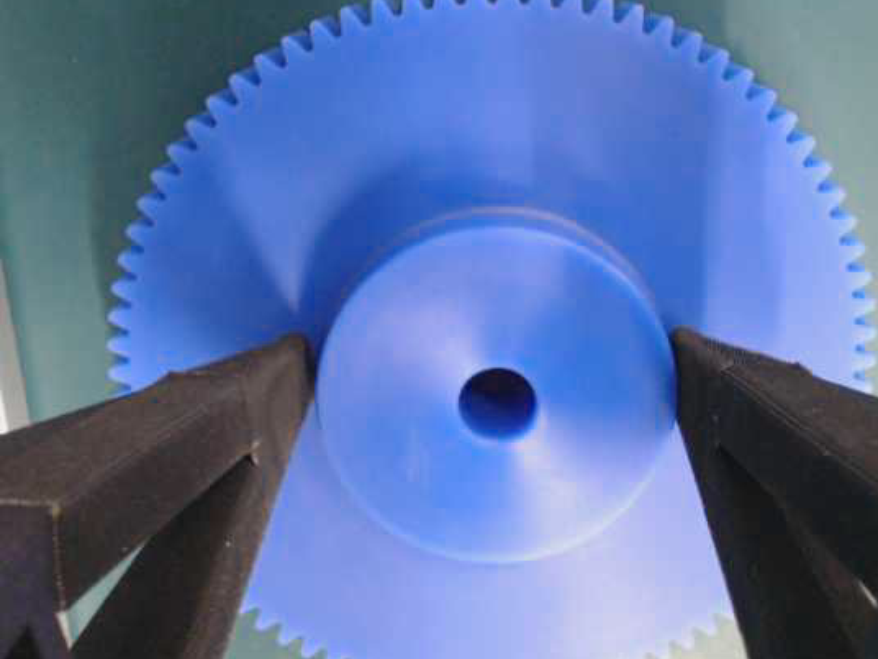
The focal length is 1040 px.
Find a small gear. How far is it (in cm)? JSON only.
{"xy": [493, 258], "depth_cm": 16.2}
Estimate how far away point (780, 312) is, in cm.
17.6
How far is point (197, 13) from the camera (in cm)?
16.8
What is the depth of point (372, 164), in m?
0.17
